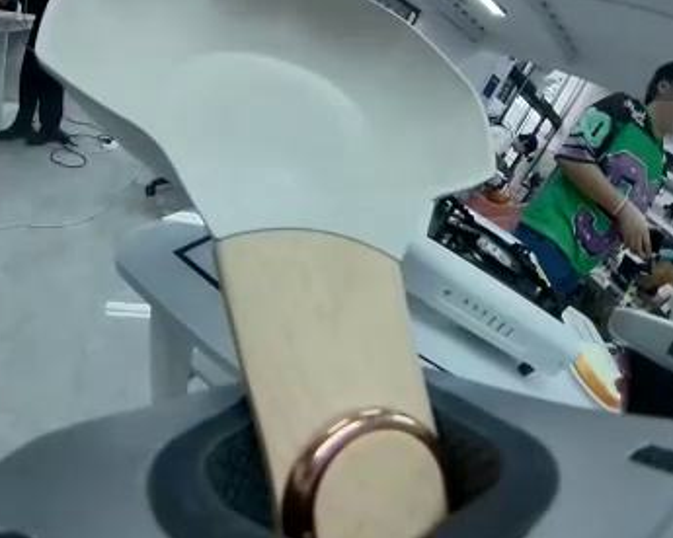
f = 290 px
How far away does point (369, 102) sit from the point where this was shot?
7.9 inches.
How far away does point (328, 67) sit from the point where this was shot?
7.9 inches.
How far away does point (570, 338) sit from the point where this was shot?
11.8 inches.
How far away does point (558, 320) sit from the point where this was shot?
12.5 inches.
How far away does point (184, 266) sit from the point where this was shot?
9.9 inches.
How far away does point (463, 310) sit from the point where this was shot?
12.5 inches.
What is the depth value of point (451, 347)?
13.1 inches.
